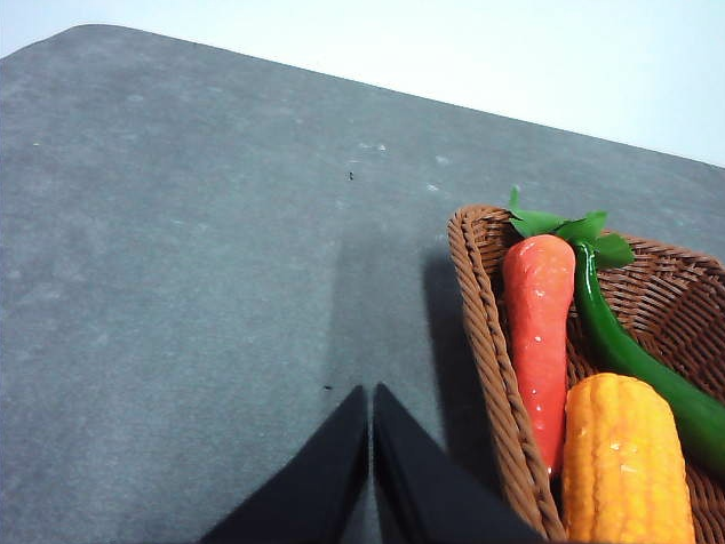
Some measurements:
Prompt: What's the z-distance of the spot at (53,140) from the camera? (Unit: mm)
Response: about 408 millimeters

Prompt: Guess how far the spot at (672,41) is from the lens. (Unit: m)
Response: about 0.673 meters

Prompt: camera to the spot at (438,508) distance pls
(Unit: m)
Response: about 0.074 meters

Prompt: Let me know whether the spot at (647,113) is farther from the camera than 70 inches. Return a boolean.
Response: false

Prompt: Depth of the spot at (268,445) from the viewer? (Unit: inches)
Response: about 9.4 inches

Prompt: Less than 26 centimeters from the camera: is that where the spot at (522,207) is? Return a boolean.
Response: false

